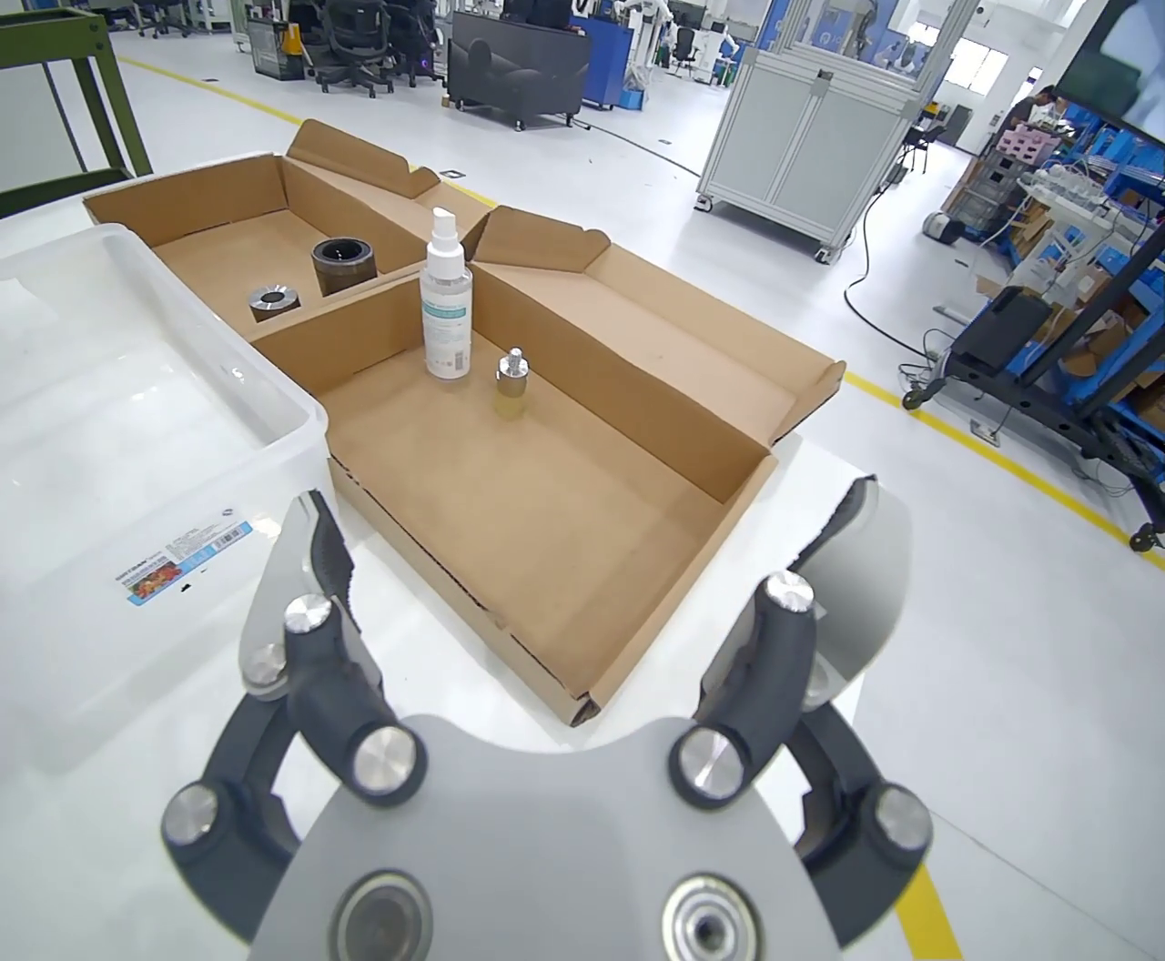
Prompt: which way should the cylindrical bearing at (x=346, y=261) move sideways to be horizontally centered in the image? one word please.
Response: Right

Prompt: Is the small white bottle too wide to be grasped by fingers that can open only to 2.5 centimeters? Reply YES or NO.
Response: YES

Prompt: which way does the translucent white plastic tray at (x=156, y=449) move in the image to get to the cylindrical bearing, up or down?
Response: Up

Prompt: which direction does the cylindrical bearing need to be dragged to reach the translucent white plastic tray at (x=156, y=449), right or left?
Response: Left

Prompt: Compared to the translucent white plastic tray at (x=156, y=449), does the small white bottle lie to the left or the right in this wrist-camera image?
Response: Right

Prompt: In the frame, which way do you look from the translucent white plastic tray at (x=156, y=449) to find the small white bottle: down or up?
Response: Up

